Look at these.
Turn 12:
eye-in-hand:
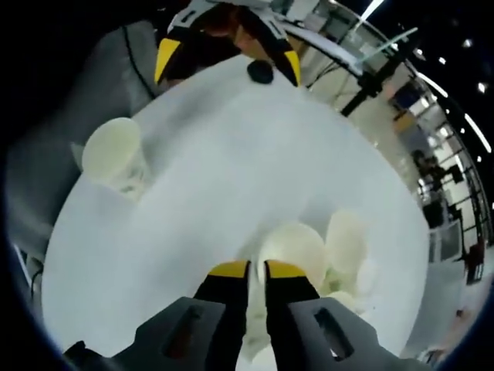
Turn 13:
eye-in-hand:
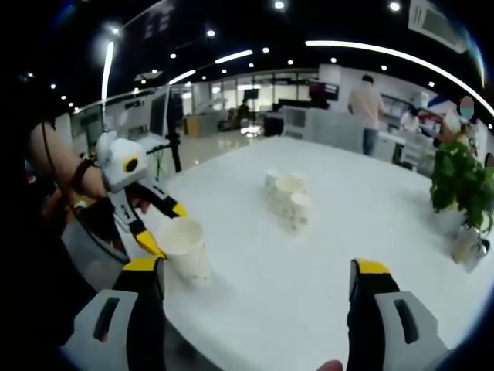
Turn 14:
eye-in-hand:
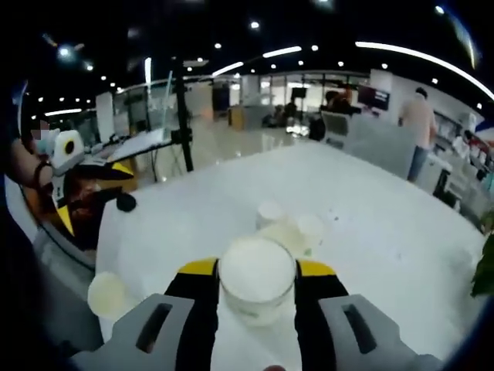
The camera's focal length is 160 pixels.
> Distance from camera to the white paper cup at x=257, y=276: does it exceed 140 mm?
Nope.
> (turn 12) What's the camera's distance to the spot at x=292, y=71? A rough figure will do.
157 mm.
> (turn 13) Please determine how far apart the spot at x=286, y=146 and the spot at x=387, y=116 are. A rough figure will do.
4455 mm.
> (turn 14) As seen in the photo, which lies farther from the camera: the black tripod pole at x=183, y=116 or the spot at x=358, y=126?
The spot at x=358, y=126.
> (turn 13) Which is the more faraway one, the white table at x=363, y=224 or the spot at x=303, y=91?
The spot at x=303, y=91.
